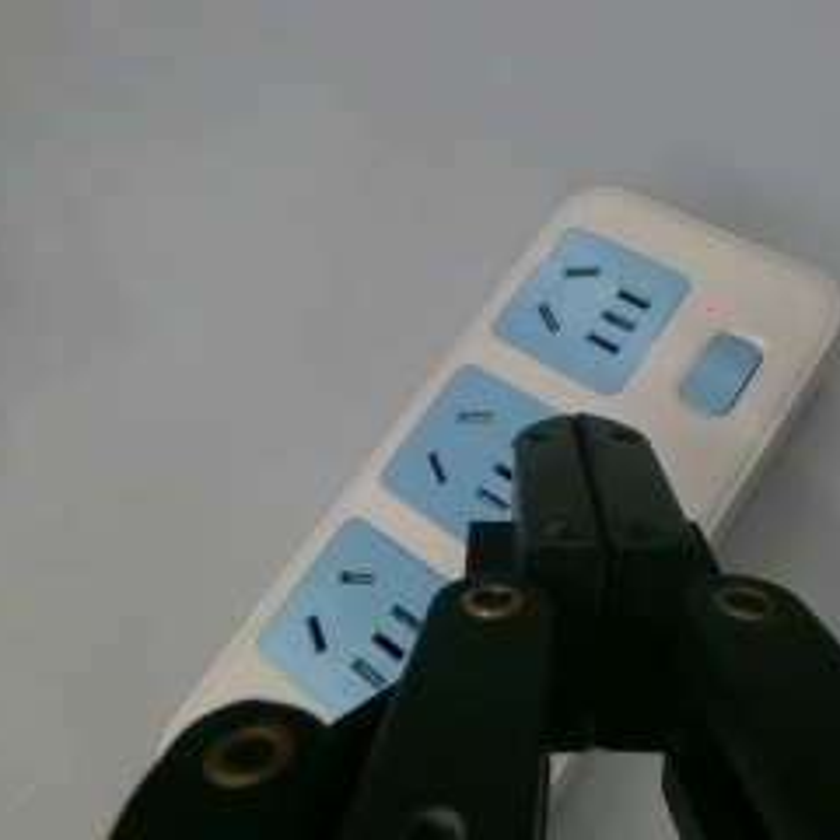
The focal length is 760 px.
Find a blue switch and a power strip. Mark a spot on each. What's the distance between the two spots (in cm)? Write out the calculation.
Blue switch: at (715, 372), depth ≈ 15.8 cm
Power strip: at (456, 446), depth ≈ 16.4 cm
Offset in the image plane ≈ 5.6 cm
Depth offset = 16.4 - 15.8 = 0.6 cm
Straight-line distance = √(offset in the image plane² + depth offset²) = √(5.6² + 0.6²) = 5.6 cm
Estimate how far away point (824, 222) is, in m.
0.199
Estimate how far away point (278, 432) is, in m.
0.211
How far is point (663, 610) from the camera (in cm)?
7.7
